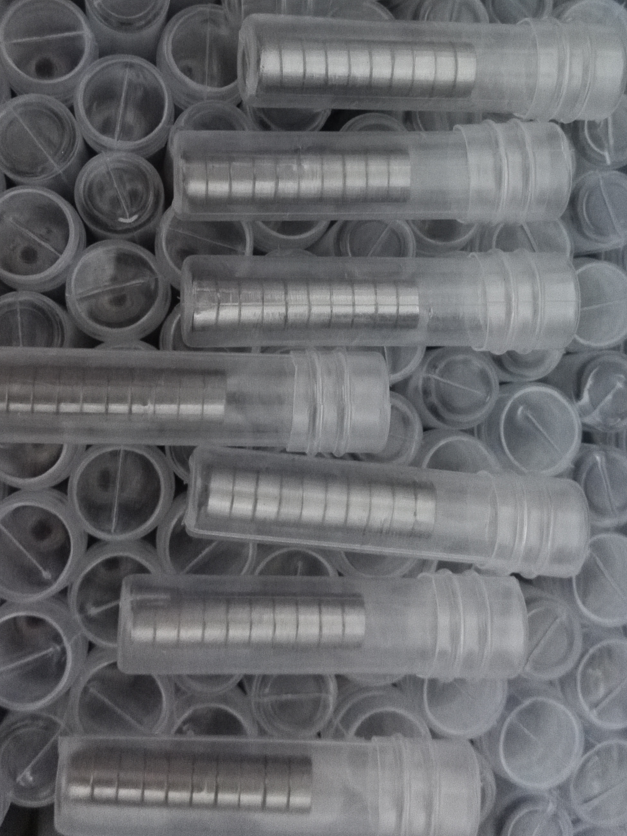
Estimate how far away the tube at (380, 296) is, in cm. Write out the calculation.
Edge pixels: (182, 301), (581, 301)
Actual span: about 8.7 cm
Span in pixels = 581 - 182 = 399 px
Focal length: about 1070 px
Distance from the camera = focal length * actual span / span in pixels = 1070 * 8.7 / 399 = 23.3 cm
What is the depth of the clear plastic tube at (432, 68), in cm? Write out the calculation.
Edge pixels: (238, 66), (626, 71)
Actual span: about 8.7 cm
Span in pixels = sqrt((626 - 238)^2 + (71 - 66)^2) = 388 px
Distance from the camera = focal length * actual span / span in pixels = 1070 * 8.7 / 388 = 24.0 cm
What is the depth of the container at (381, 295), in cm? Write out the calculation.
Edge pixels: (181, 300), (581, 300)
Actual span: about 8.8 cm
Span in pixels = 581 - 181 = 400 px
Distance from the camera = focal length * actual span / span in pixels = 1070 * 8.8 / 400 = 23.5 cm
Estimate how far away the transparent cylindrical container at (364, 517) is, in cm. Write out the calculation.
Edge pixels: (189, 494), (589, 530)
Actual span: about 8.8 cm
Span in pixels = sqrt((589 - 189)^2 + (530 - 494)^2) = 402 px
Distance from the camera = focal length * actual span / span in pixels = 1070 * 8.8 / 402 = 23.4 cm
